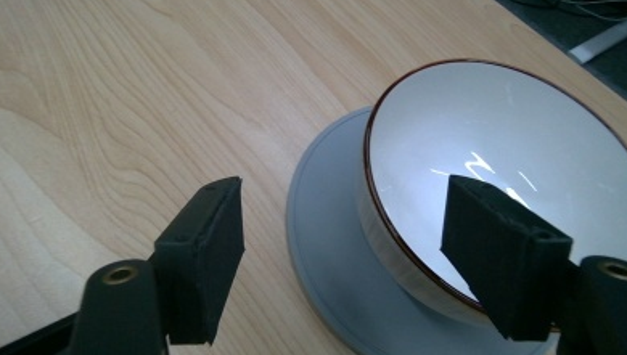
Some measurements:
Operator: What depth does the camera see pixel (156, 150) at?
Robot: 19.5 centimetres
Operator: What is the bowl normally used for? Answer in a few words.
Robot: Holding or serving food
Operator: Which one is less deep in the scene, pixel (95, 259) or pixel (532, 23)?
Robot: pixel (95, 259)
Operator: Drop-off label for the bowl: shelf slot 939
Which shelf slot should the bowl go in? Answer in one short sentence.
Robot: The bowl should go in shelf slot 939.
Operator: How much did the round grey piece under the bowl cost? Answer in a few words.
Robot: Can't tell from the photo
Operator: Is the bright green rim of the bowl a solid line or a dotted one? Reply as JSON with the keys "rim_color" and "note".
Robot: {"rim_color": "brown", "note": "The rim is not bright green; it is a solid brown line."}
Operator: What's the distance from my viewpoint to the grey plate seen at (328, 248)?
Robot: 17.8 centimetres
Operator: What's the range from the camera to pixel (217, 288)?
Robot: 7.7 centimetres
